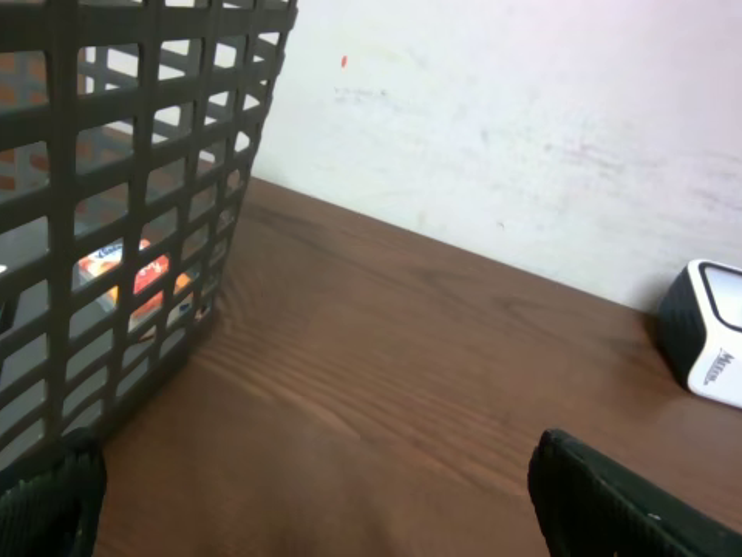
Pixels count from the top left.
### Distance from the jaw tips to the basket seen at (37, 124) along the approach axis? Report lengths in millimeters. No need to be exact. Answer in JSON.
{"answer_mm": 48}

### I need to center on the basket seen at (37, 124). Shift left or right? Answer in JSON.
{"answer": "left"}

